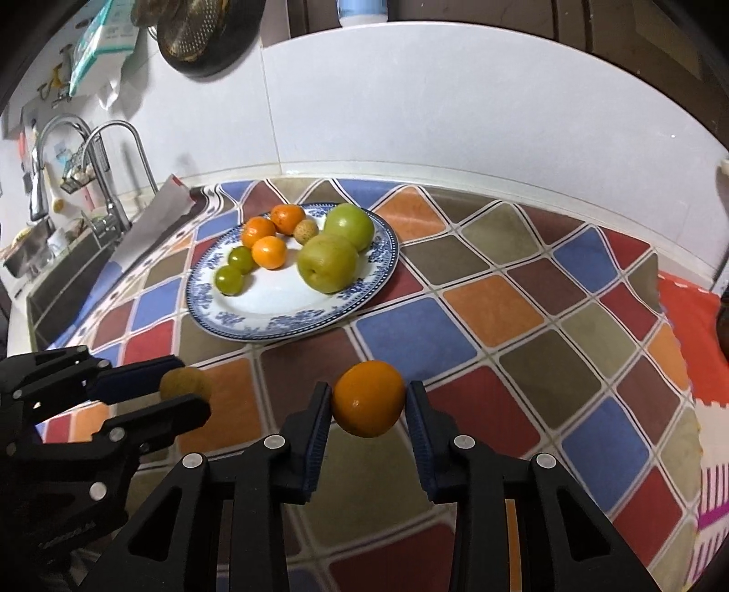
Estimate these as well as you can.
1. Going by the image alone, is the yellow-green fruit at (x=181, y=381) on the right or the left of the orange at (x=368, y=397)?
Left
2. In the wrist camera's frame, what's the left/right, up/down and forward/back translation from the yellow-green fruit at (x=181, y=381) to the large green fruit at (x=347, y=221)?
Right by 0.069 m; up by 0.114 m; forward by 0.135 m
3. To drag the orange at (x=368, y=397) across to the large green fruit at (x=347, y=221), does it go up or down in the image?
Up
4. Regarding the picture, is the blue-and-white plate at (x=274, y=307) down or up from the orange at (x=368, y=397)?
Up
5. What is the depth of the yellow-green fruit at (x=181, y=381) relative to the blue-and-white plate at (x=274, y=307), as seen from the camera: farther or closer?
Closer
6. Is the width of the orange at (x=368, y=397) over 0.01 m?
Yes
